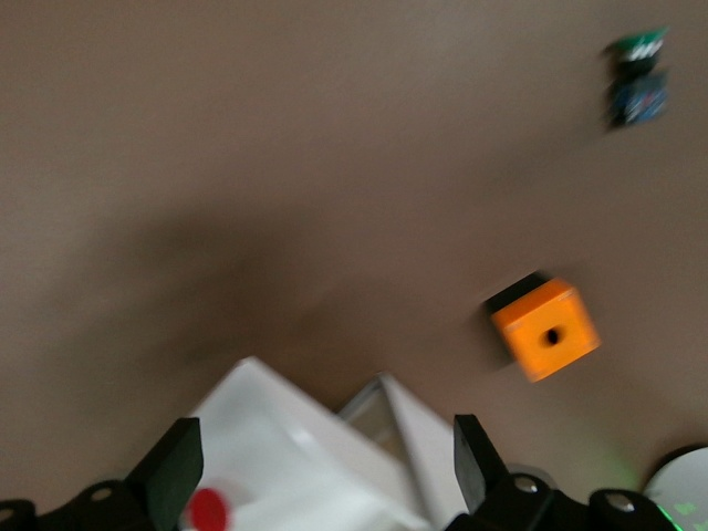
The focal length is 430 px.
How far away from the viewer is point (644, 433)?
56.3 centimetres

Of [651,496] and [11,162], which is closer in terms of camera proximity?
[11,162]

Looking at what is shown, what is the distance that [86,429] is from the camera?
0.48 meters

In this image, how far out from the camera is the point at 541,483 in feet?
0.34

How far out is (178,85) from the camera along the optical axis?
0.39 meters

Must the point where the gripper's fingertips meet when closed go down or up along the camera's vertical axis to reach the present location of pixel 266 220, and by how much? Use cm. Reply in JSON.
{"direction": "up", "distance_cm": 10.7}

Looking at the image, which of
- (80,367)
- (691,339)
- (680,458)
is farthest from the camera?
(680,458)

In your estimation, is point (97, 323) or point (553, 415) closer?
point (97, 323)

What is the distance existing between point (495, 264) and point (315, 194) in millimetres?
209

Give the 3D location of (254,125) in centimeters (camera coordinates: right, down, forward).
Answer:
(-9.6, -13.4, 40.4)

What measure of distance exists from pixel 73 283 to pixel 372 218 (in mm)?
310

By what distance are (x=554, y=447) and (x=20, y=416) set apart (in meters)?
0.64

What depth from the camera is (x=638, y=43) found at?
1.288 ft

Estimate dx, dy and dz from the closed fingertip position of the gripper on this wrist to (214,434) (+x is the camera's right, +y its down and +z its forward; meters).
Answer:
(-0.092, 0.061, 0.144)

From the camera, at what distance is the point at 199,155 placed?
40.6 centimetres

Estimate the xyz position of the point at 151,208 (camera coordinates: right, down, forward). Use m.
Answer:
(-0.201, -0.057, 0.416)

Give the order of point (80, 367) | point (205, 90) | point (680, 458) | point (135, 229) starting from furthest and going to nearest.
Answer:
point (680, 458) > point (80, 367) > point (135, 229) > point (205, 90)

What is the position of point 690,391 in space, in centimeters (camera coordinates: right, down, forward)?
(43.3, 16.1, 55.0)

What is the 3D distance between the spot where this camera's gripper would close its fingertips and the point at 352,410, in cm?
33.7

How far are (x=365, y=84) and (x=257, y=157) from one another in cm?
12.4

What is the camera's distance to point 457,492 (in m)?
0.35

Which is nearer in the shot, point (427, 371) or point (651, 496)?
point (427, 371)

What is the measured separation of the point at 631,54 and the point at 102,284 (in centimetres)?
56.2

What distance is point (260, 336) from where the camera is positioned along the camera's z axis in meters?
0.47

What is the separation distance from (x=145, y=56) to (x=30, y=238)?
208mm

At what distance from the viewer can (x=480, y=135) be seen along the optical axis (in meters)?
0.43

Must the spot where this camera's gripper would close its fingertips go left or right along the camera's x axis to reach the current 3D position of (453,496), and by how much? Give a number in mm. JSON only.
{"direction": "right", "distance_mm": 88}
